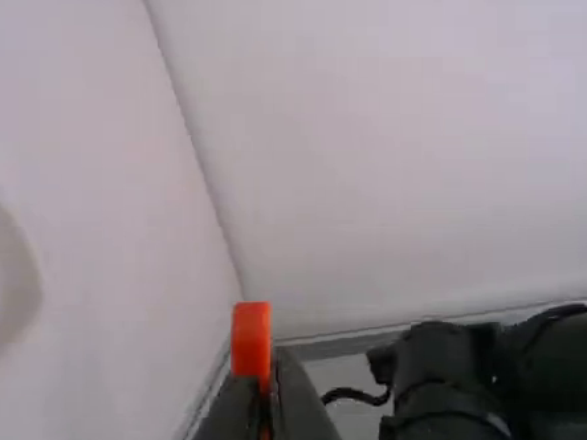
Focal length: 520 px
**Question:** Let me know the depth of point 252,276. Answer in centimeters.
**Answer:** ~103.3cm

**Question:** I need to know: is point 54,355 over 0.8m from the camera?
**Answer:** no

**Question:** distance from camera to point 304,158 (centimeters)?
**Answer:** ~93.2cm

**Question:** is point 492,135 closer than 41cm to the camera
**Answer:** no

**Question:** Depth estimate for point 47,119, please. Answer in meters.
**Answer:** ~0.590m

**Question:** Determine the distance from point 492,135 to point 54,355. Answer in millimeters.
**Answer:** ~715mm

